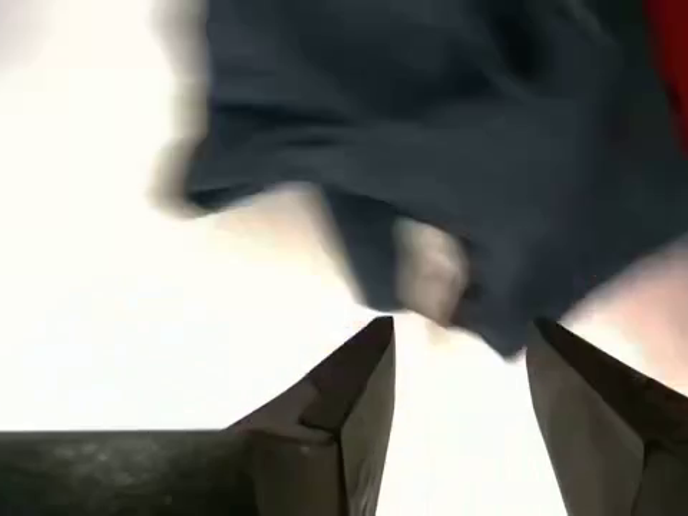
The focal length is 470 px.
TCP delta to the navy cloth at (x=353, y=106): left: 1.5 inches / up: 1.8 inches / forward: 4.9 inches
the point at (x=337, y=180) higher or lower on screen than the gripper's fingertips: higher
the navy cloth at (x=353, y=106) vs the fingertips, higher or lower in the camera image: higher
